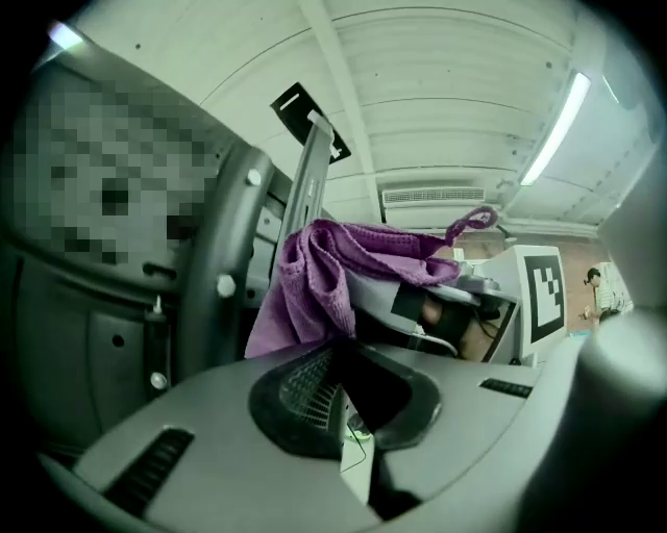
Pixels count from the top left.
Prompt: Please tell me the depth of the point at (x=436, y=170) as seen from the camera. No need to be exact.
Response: 54in.

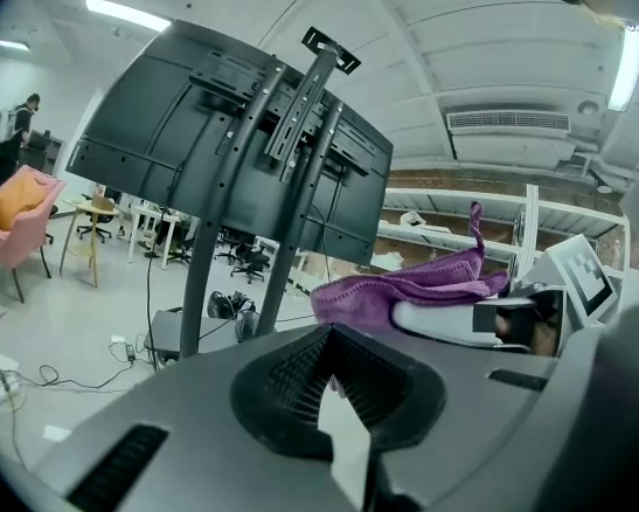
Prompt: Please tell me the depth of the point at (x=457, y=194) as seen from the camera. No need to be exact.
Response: 52in.

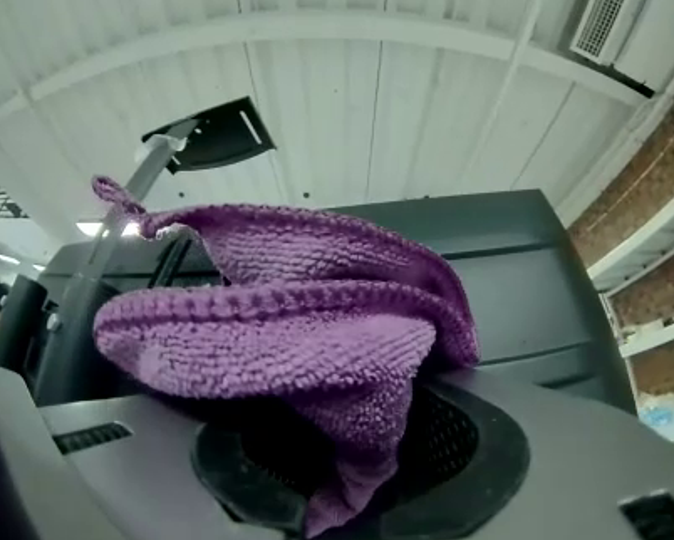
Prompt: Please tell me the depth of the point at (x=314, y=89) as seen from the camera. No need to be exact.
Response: 48in.

